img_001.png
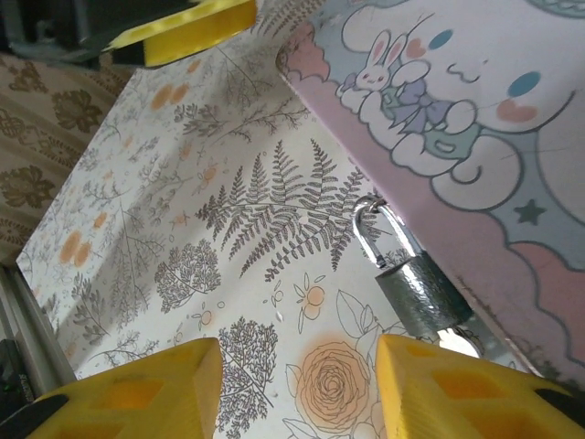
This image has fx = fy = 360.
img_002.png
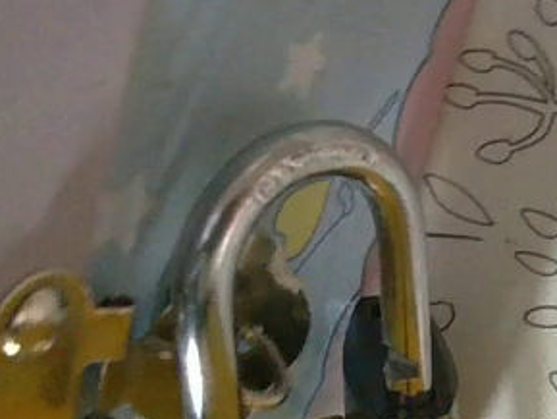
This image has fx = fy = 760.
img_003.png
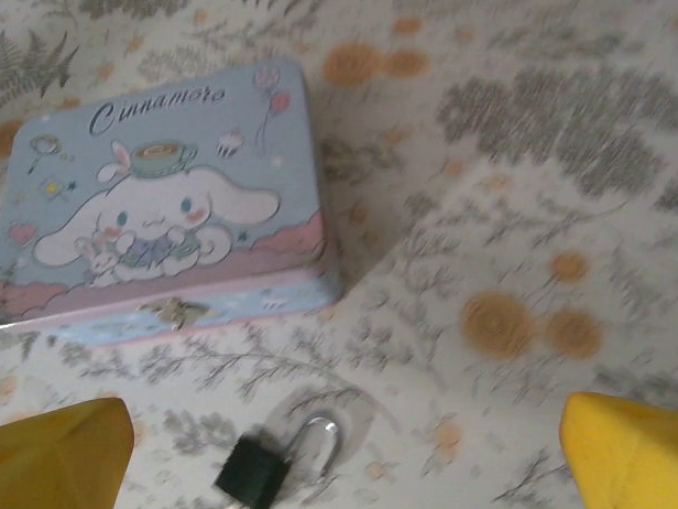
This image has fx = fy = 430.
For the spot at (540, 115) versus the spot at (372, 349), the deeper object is the spot at (540, 115).
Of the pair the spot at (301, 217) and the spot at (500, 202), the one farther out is the spot at (500, 202).
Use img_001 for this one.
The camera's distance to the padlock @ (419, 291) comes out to 13 centimetres.
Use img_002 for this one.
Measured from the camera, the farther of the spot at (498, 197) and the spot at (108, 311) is the spot at (498, 197).
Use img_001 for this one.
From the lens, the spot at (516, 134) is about 9 centimetres away.
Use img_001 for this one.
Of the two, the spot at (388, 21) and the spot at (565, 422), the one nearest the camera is the spot at (565, 422).
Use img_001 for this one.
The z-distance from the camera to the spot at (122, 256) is 32 centimetres.
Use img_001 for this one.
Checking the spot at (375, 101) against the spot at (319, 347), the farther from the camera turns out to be the spot at (319, 347).
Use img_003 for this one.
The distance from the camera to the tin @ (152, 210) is 21 centimetres.
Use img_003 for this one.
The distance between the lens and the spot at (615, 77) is 29 centimetres.
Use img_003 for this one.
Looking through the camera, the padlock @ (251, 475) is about 22 centimetres away.
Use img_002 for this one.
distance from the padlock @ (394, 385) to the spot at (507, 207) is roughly 3 centimetres
